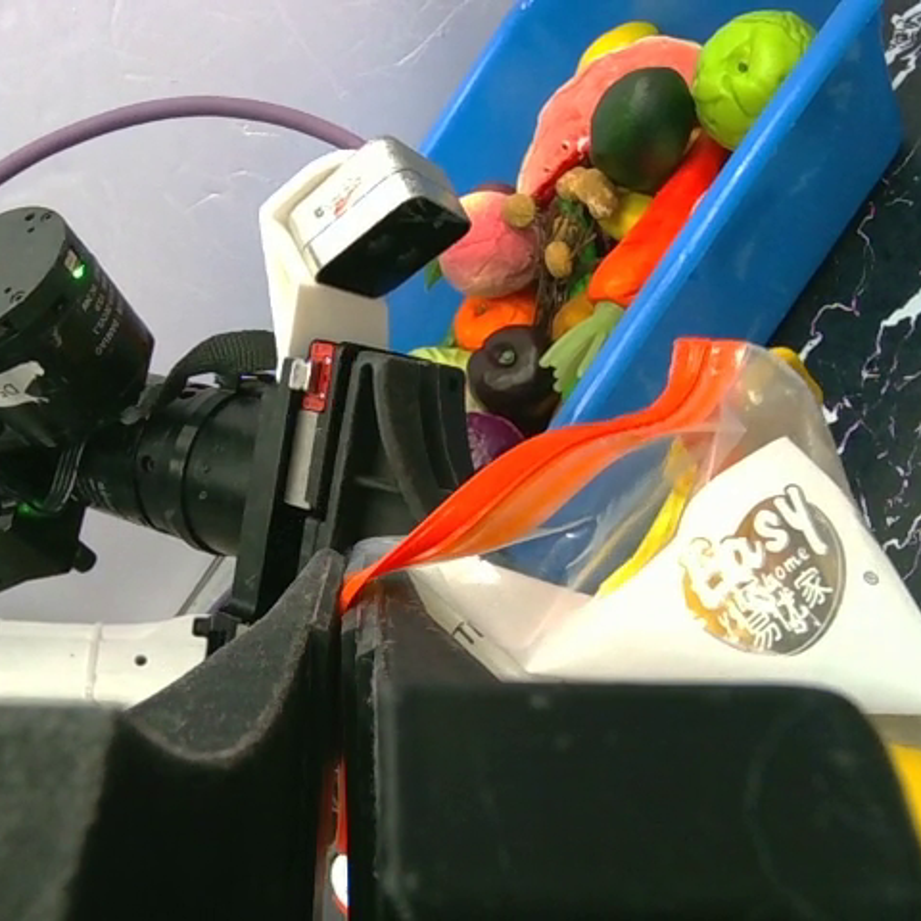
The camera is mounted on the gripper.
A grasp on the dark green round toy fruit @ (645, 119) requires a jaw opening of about 5.3cm.
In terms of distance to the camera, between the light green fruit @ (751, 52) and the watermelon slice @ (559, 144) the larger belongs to the watermelon slice.
